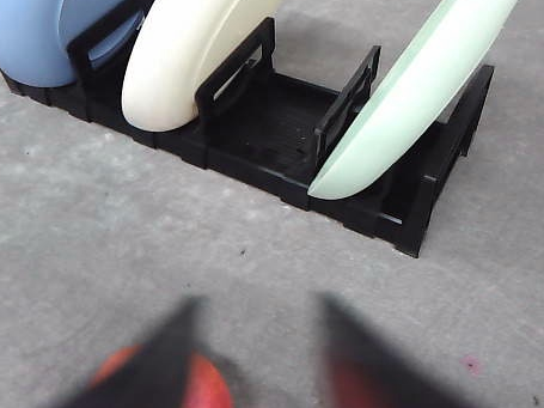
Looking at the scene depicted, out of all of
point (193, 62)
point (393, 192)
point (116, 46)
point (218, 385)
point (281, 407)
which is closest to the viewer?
point (218, 385)

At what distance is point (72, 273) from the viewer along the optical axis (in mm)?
374

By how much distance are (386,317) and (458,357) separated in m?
0.046

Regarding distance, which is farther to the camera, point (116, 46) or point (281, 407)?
point (116, 46)

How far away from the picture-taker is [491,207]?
393mm

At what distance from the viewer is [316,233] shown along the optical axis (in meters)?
0.387

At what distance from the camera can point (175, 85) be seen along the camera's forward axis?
13.51 inches

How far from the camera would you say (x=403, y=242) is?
365mm

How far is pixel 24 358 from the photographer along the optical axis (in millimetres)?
337

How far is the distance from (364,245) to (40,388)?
224 mm

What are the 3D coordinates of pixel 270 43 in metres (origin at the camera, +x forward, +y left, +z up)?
(0.445, 0.001, 0.133)

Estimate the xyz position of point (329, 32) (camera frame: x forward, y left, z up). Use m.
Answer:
(0.539, -0.058, 0.172)

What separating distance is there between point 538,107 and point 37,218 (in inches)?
16.23

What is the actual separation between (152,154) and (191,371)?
0.355m

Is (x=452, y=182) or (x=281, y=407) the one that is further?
(x=452, y=182)

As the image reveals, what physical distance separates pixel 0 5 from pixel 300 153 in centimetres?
23.9

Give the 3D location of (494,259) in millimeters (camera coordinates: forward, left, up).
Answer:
(366, -147, -36)

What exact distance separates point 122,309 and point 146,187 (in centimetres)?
10.5

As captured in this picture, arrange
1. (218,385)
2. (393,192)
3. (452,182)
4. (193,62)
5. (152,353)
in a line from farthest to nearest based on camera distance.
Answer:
(452,182) > (393,192) > (193,62) > (218,385) > (152,353)

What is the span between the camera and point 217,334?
1.123 ft

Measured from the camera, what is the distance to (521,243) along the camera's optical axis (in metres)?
0.372

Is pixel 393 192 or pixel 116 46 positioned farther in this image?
pixel 116 46

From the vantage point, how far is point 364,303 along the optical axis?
0.350m
